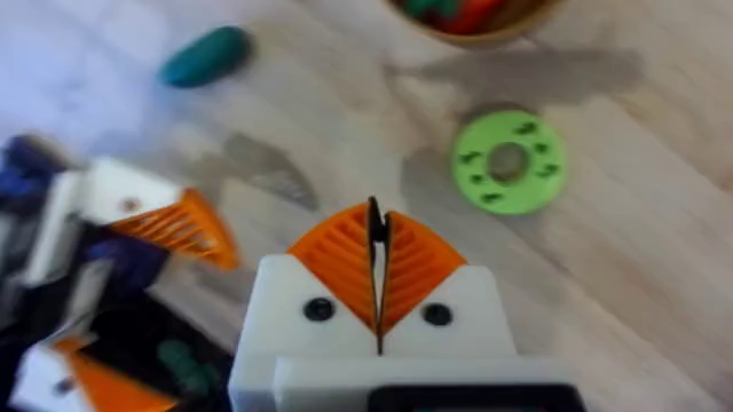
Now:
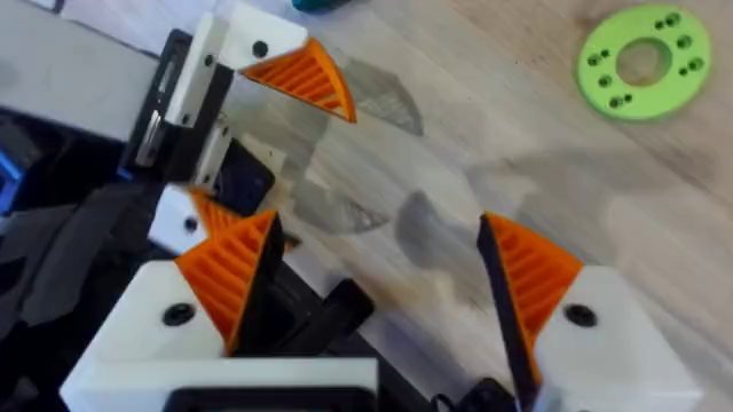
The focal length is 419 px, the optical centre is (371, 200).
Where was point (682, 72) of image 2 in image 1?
[541, 175]
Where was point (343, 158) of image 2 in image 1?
[239, 230]
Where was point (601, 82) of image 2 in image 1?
[474, 179]
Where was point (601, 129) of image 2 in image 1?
[476, 214]
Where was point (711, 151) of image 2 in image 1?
[565, 236]
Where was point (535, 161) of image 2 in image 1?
hidden
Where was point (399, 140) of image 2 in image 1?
[293, 215]
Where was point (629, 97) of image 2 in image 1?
[498, 196]
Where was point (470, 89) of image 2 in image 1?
[358, 171]
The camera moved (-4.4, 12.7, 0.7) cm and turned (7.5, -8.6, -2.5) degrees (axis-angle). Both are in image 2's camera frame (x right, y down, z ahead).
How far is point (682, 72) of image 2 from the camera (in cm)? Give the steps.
Match in image 1: (541, 175)
Lens distortion: small
With the camera's turn undone = (541, 175) rotated by (-7.5, 8.6, 2.5) degrees = (620, 240)
Shift in y = 240 − 72 = 168 px
Pixels from centre = 240 − 200 = 40 px
Depth = (focal length × move down − pixels from centre × move ahead) ÷ shift = (419 × 12.7 − 40 × 0.7) ÷ 168 = (5321.3 − 28) ÷ 168 = 5293.3 ÷ 168 = 31.5 cm
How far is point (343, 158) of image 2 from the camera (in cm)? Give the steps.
Match in image 1: (239, 230)
Lens distortion: small
With the camera's turn undone = (239, 230) rotated by (-7.5, 8.6, 2.5) degrees = (302, 280)
Shift in y = 280 − 158 = 122 px
Pixels from centre = 280 − 200 = 80 px
Depth = (focal length × move down − pixels from centre × move ahead) ÷ shift = (419 × 12.7 − 80 × 0.7) ÷ 122 = (5321.3 − 56) ÷ 122 = 5265.3 ÷ 122 = 43.2 cm
